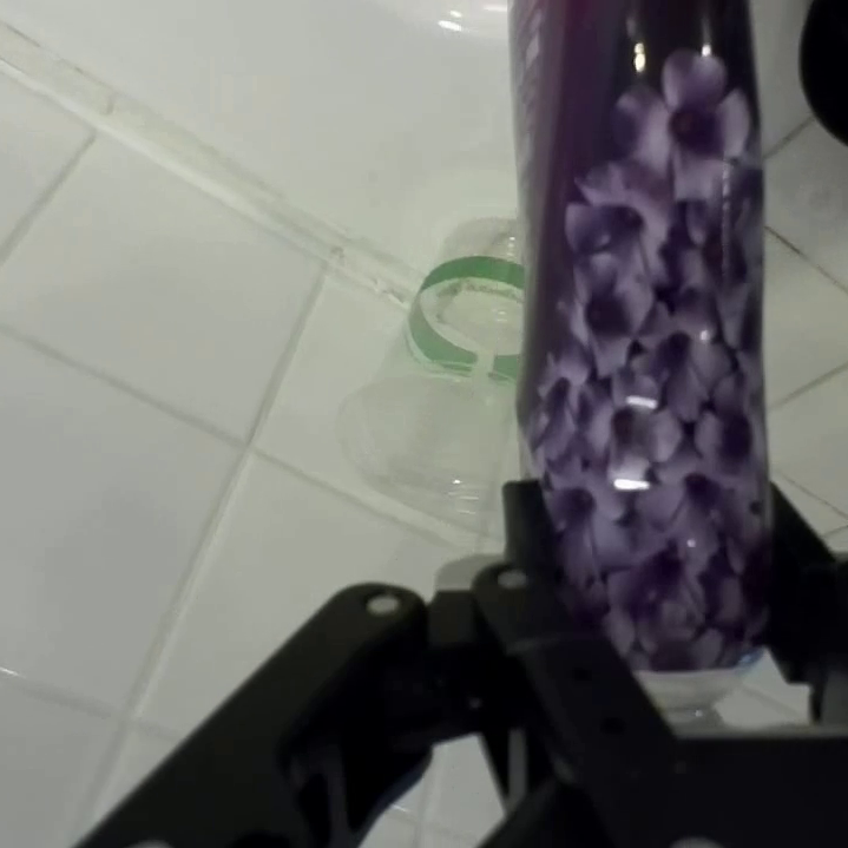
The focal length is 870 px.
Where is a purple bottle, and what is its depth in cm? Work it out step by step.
Pixel: (638, 139)
Edge pixels: (524, 337), (759, 332)
Size in the image = √((759 - 524)² + (337 - 332)²) = 235 px
Actual size ≈ 3.8 cm
Depth = focal length · actual size / size in the image = 870 · 3.8 / 235 = 14.1 cm
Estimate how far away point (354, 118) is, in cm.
34.0
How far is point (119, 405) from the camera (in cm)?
31.9
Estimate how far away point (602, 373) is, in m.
0.139
